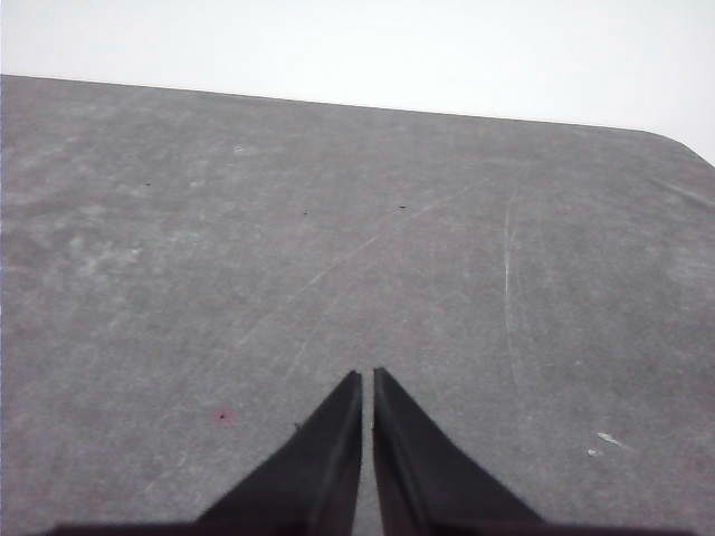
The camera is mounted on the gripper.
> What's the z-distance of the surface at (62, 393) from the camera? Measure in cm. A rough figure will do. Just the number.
25
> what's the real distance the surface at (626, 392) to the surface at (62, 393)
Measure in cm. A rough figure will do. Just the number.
30
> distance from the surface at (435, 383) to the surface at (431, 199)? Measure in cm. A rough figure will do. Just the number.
23
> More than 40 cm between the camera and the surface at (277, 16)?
Yes.
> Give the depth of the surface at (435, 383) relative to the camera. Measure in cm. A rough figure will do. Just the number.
28
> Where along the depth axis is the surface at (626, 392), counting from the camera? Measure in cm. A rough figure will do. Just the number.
29
